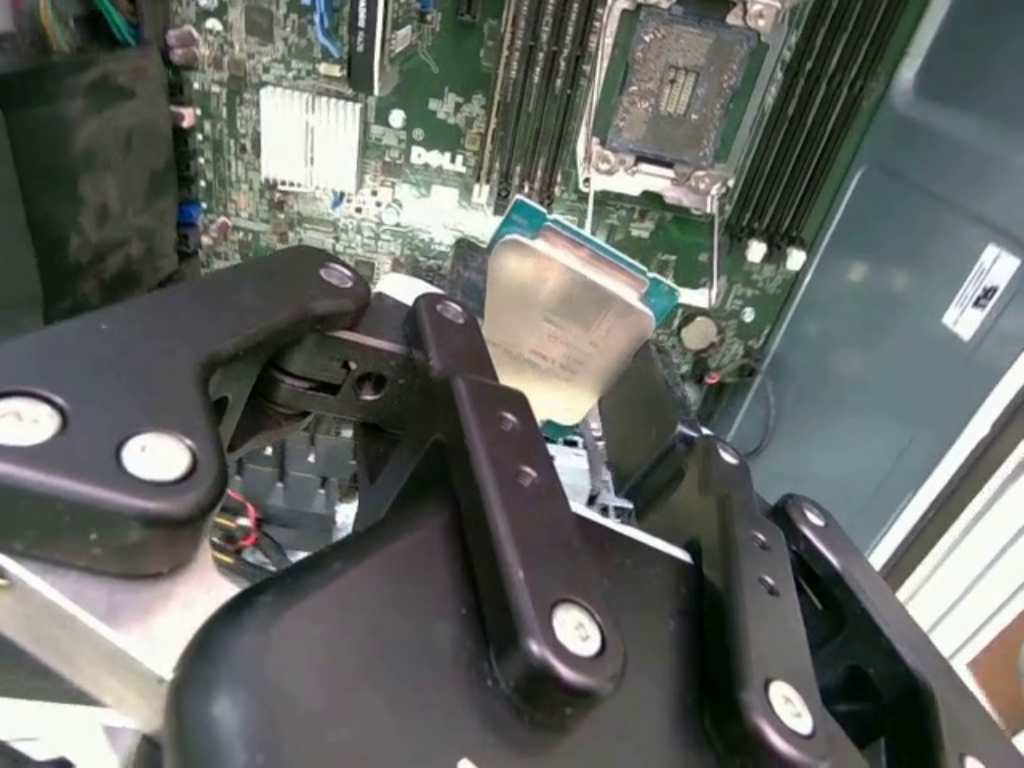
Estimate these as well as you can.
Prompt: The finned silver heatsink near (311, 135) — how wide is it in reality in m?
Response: approx. 0.045 m

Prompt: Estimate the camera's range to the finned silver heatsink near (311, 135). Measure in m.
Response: approx. 0.285 m

